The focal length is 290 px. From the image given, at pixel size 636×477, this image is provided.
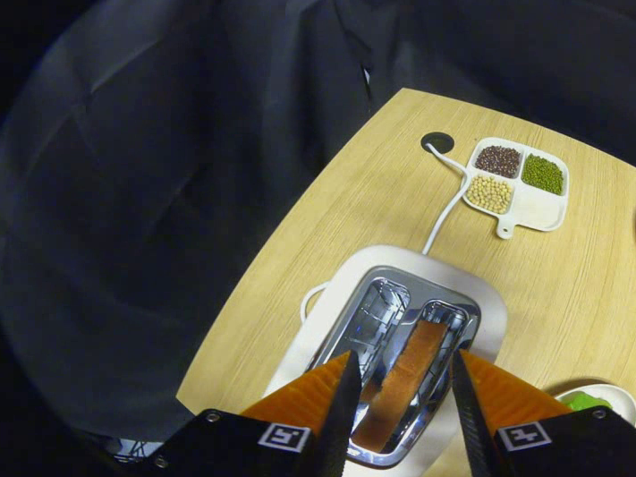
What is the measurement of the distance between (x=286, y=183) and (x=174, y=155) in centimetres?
34.8

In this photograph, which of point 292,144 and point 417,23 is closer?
point 417,23

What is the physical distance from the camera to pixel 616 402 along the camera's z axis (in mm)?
143

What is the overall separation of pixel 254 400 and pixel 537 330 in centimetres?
37.7

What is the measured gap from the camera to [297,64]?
0.600m

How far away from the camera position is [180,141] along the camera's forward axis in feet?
1.994

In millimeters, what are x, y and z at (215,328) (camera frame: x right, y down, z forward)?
(-167, 153, 415)

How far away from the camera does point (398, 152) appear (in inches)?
17.38

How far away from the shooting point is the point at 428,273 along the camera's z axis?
7.36 inches

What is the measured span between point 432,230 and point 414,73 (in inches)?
21.42

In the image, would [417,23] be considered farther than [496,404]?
Yes

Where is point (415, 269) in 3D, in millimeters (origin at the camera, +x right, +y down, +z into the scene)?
(66, 25, 193)

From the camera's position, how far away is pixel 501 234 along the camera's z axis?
30.8 cm

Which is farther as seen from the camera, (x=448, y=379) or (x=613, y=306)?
(x=613, y=306)

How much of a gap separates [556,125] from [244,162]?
2.482 feet

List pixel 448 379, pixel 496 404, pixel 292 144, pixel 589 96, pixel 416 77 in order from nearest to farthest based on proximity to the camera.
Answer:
1. pixel 496 404
2. pixel 448 379
3. pixel 589 96
4. pixel 416 77
5. pixel 292 144

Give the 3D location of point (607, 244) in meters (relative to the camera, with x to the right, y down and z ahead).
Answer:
(0.384, 0.010, 0.252)

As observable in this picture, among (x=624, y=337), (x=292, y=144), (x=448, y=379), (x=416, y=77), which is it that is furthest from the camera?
(x=292, y=144)

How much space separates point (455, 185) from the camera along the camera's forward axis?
0.377 metres

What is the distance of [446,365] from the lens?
153mm

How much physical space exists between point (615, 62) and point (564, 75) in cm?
12.0

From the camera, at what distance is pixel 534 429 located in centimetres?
4.9

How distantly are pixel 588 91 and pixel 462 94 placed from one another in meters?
0.306
